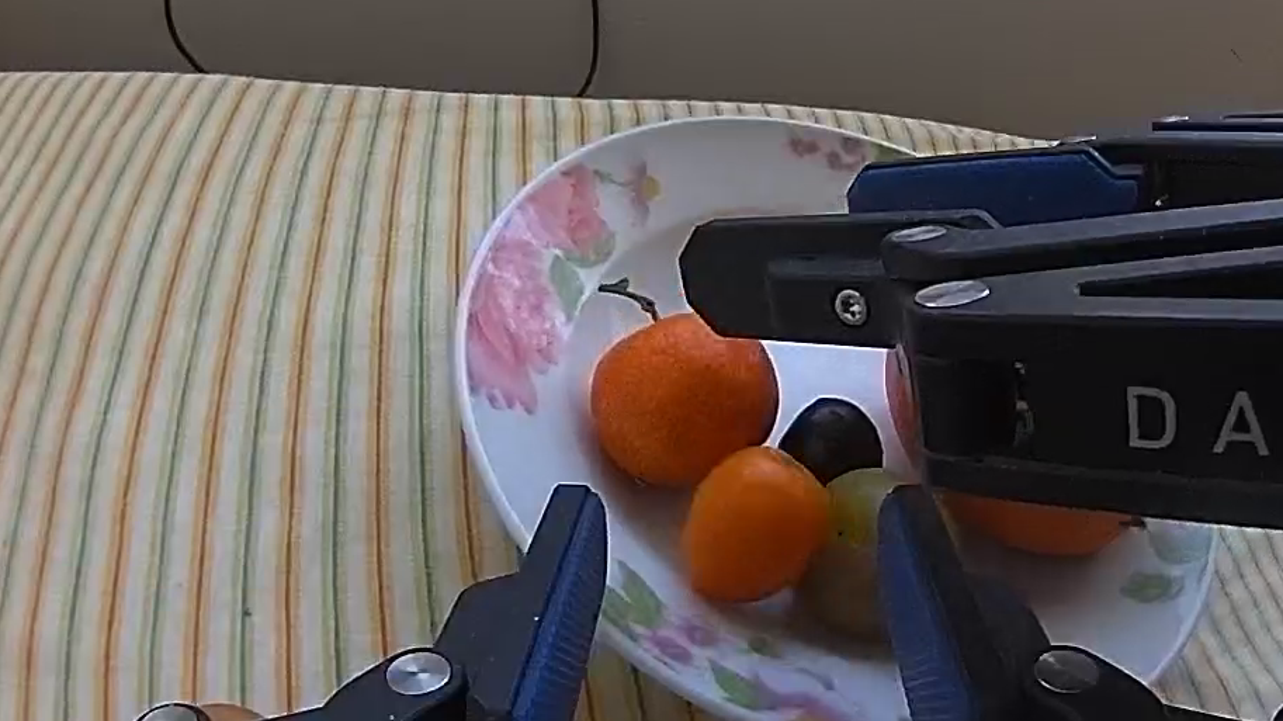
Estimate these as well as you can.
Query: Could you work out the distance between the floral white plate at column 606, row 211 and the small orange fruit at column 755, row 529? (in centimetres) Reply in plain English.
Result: The real-world distance between the floral white plate at column 606, row 211 and the small orange fruit at column 755, row 529 is approximately 9.4 centimetres.
